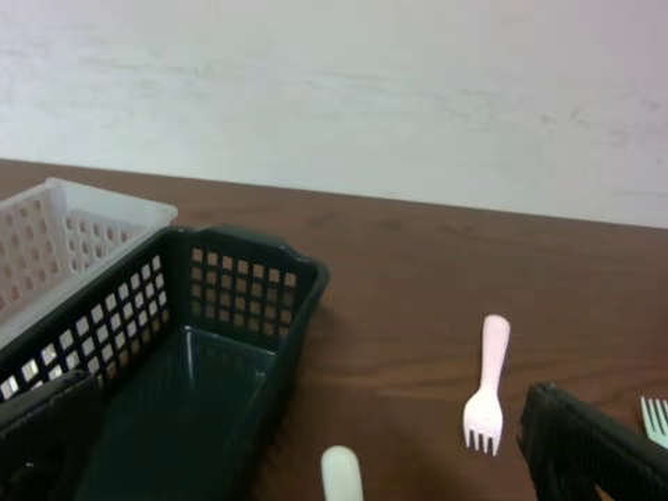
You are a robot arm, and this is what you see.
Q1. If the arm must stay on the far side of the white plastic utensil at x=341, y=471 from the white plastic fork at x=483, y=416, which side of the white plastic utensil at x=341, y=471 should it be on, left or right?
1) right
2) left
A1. 2) left

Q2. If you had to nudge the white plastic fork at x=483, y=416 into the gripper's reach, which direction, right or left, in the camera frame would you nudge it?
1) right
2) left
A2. 2) left

